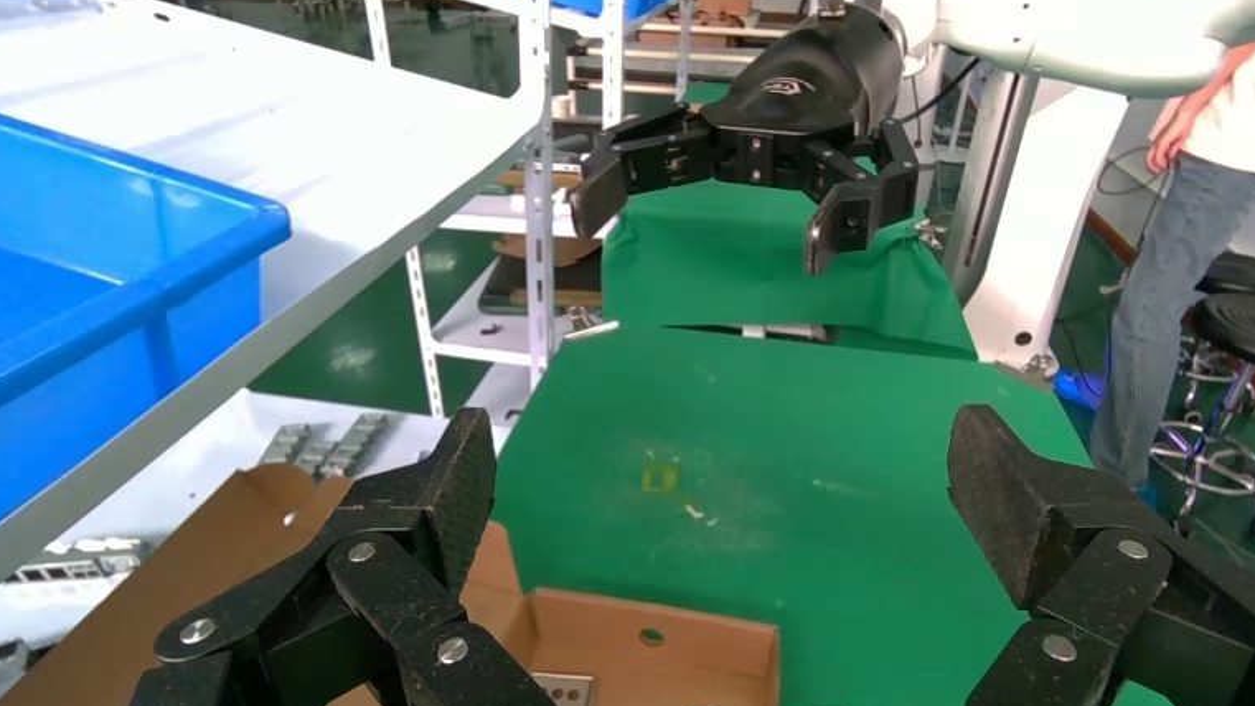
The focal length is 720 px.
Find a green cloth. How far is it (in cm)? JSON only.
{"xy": [705, 244], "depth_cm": 134.9}
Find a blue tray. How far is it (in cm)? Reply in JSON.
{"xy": [116, 244], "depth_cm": 37.1}
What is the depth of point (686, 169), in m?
0.350
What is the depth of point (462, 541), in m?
0.130
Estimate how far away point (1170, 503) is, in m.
1.880
